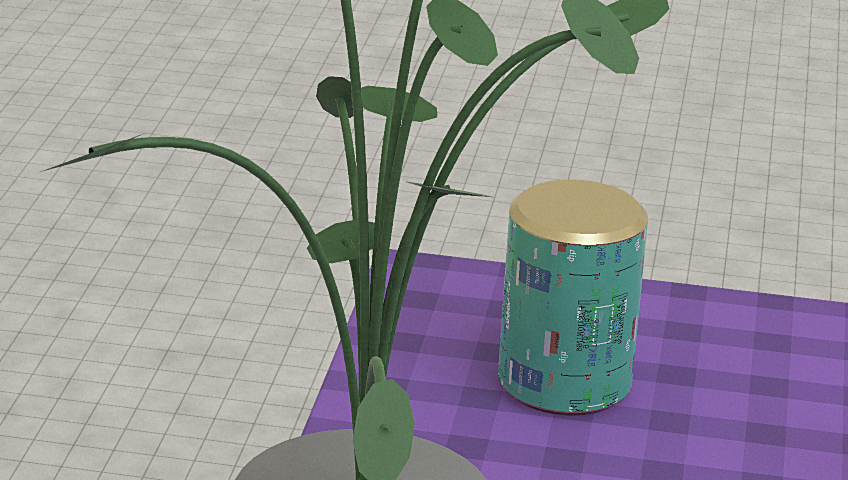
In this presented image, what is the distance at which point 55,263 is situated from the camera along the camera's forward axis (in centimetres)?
326.6

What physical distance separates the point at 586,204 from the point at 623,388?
0.105 metres

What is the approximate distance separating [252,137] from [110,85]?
11.78 inches

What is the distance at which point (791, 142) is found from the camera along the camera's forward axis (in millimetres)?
3744

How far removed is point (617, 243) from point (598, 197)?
0.147ft

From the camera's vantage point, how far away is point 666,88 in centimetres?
391.6

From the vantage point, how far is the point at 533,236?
48.84 inches

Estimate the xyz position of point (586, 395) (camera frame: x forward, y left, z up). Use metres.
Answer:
(1.274, -0.087, -0.084)

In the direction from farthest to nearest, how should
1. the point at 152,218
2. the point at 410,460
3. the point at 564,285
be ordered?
the point at 152,218 → the point at 564,285 → the point at 410,460

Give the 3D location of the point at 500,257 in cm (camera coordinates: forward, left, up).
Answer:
(334.4, -10.8, -2.5)

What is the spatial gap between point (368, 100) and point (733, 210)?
2.556 metres

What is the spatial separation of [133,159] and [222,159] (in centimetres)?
13.4

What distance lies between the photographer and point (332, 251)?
3.185ft

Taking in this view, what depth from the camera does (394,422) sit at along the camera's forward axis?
831 millimetres

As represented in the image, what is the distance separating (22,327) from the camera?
3.102 meters

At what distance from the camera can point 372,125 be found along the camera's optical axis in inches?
146.79

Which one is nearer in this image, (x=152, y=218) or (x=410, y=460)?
(x=410, y=460)

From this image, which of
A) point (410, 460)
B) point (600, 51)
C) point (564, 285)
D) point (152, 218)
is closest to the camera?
point (600, 51)

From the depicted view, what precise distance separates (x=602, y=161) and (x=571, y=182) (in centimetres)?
236.9

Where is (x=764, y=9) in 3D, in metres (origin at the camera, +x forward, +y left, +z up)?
(4.261, -0.612, 0.414)

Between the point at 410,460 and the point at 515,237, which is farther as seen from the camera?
the point at 515,237

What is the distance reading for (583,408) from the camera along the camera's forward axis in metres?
1.277

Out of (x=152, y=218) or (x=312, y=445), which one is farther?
(x=152, y=218)
